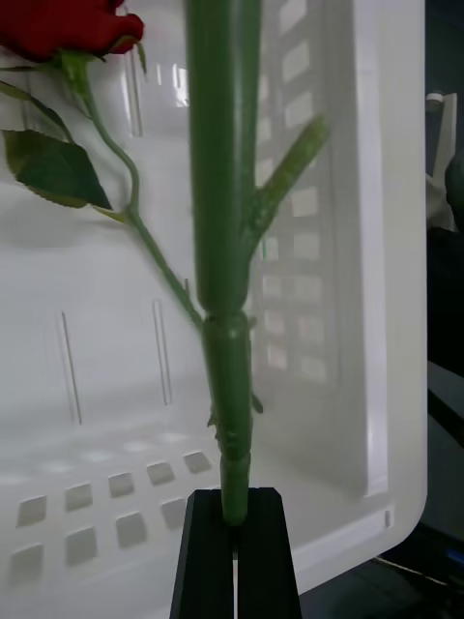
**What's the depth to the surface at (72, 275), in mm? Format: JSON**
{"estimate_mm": 230}

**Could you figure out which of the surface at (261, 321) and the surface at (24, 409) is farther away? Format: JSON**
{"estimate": "surface at (261, 321)"}

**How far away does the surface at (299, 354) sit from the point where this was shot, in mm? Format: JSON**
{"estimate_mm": 245}

